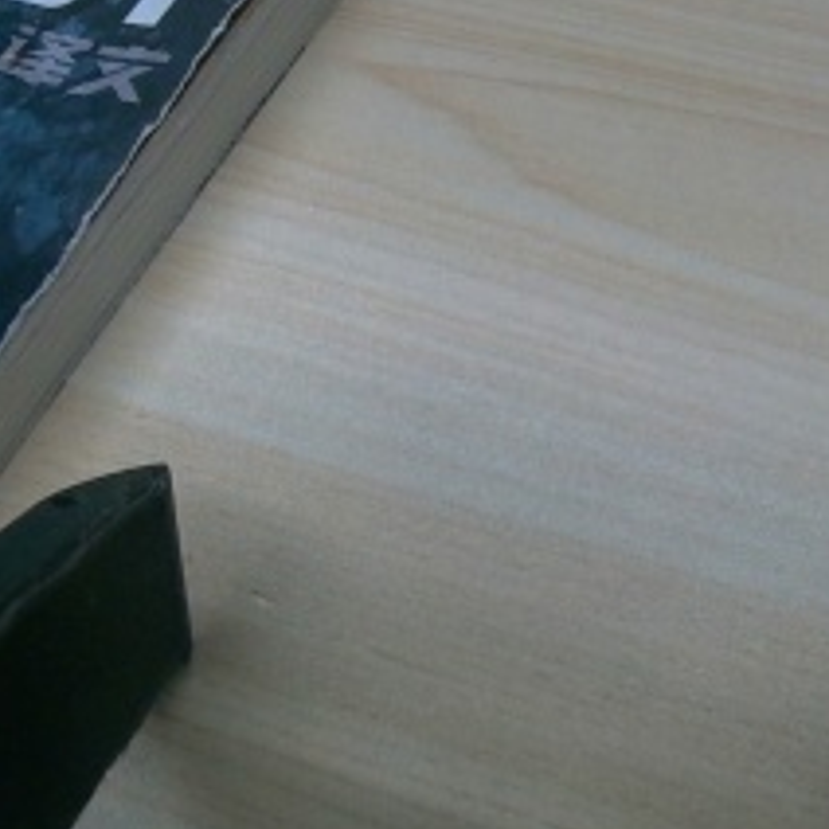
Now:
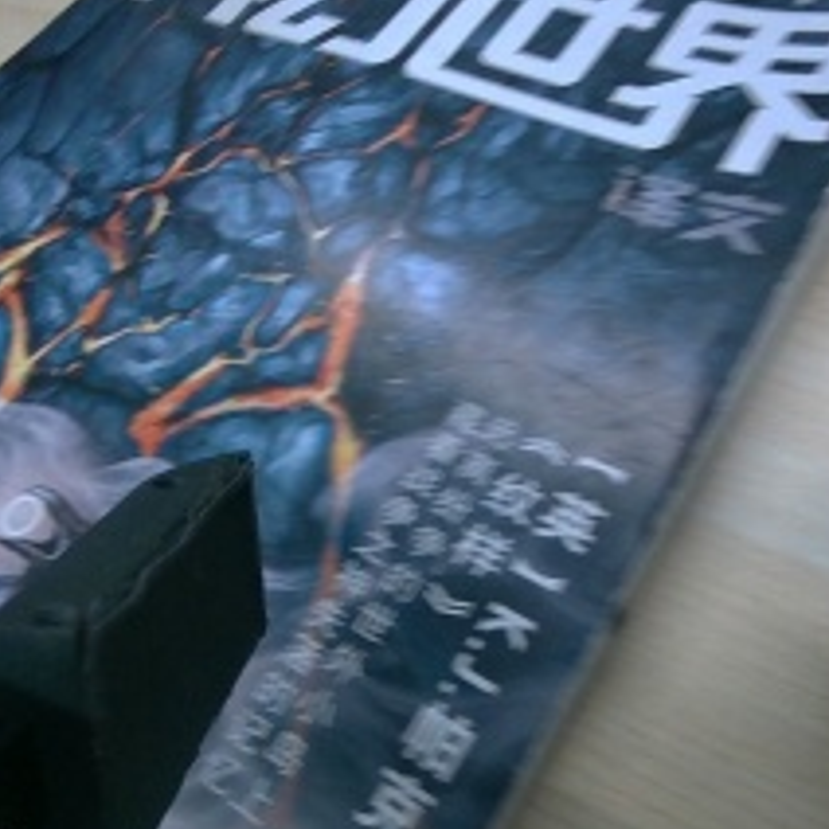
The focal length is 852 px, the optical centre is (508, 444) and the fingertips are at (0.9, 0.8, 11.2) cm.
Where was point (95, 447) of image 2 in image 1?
out of view
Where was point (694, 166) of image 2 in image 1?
[96, 21]
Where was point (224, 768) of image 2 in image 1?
out of view
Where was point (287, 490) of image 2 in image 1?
out of view
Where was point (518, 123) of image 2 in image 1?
out of view
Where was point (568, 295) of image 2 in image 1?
out of view
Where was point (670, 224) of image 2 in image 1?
[59, 81]
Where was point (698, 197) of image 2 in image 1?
[94, 52]
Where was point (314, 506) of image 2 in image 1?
out of view
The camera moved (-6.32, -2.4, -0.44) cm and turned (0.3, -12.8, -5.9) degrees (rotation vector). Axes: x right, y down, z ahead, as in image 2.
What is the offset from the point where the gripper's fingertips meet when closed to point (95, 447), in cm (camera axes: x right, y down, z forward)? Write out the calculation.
Same point in image 1: out of view, so can't triangulate
Depth ≈ 15.5 cm
Right of the camera = (x - centre x) · depth / focal length = (95 - 508) · 15.5 / 852 = -7.5 cm
Down from the camera = (y - centre y) · depth / focal length = (447 - 444) · 15.5 / 852 = 0.1 cm
Offset = (right, down, depth) - fingertips = (-7.5, 0.1, 15.5) - (0.9, 0.8, 11.2) = (-8.4, -0.7, 4.3) cm
Between the fingers? no
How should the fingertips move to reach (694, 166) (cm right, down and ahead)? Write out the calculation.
Same point in image 1: (96, 21)
Lens distortion: small
With the camera's turn undone = (96, 21) rotated by (-0.3, 12.8, 5.9) degrees = (352, 29)
Parallax in x = 352 - 694 = -342 px
Pixels from centre = 352 - 508 = -156 px
Depth = (focal length · move right - pixels from centre · move ahead) / parallax = (852 · (-6.32) - (-156) · (-0.44)) / (-342) = (-5384.64 - 68.64) / (-342) = -5453.28 / (-342) = 15.9 cm
Right of the camera = (x - centre x) · depth / focal length = (694 - 508) · 15.9 / 852 = 3.5 cm
Down from the camera = (y - centre y) · depth / focal length = (166 - 444) · 15.9 / 852 = -5.2 cm
Offset = (right, down, depth) - fingertips = (3.5, -5.2, 15.9) - (0.9, 0.8, 11.2) = (2.6, -6.0, 4.7) cm
Between the fingers? no
